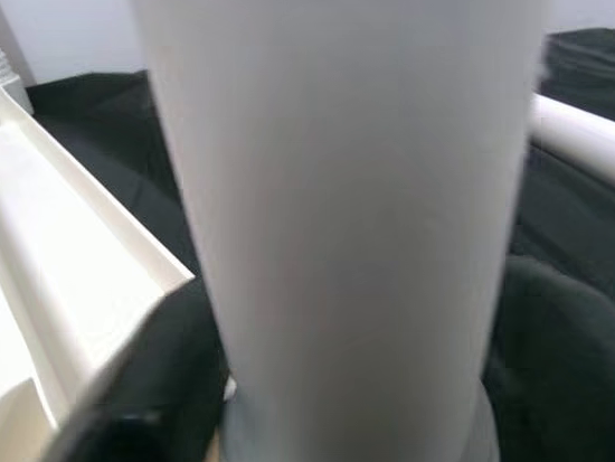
Input: the depth at the spot at pixel (604,198)?
Output: Approximately 20 cm
Input: I want the one farther from the camera, the spot at pixel (97,203) or the spot at pixel (485,448).
Output: The spot at pixel (97,203)
Input: Please tell me the depth of the spot at pixel (224,402) as seen from the camera.
Output: Approximately 7 cm
Input: How far is it from the spot at pixel (594,171) over to the spot at pixel (224,402)?
Output: Approximately 21 cm
Input: Give the depth of the spot at pixel (128,253) relative to the camera.
Output: Approximately 19 cm
